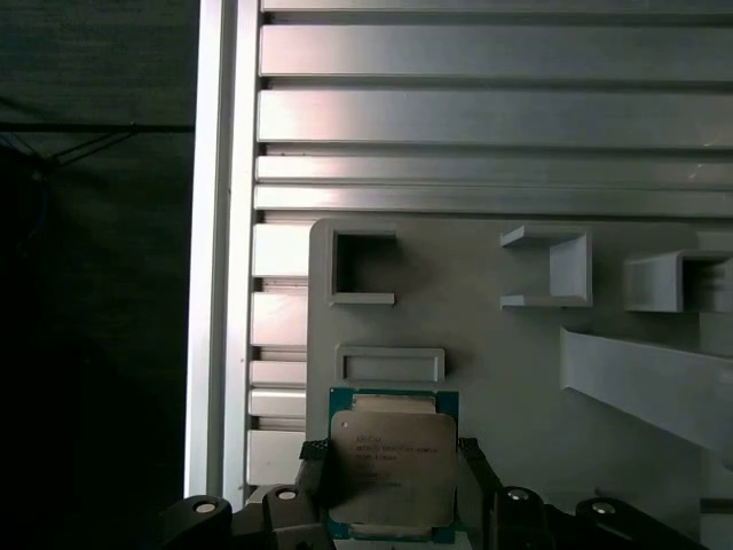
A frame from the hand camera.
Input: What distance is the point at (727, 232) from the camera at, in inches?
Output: 10.1in
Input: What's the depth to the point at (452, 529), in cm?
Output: 15.2cm
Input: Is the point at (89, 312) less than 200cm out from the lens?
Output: yes
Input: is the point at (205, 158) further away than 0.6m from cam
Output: no
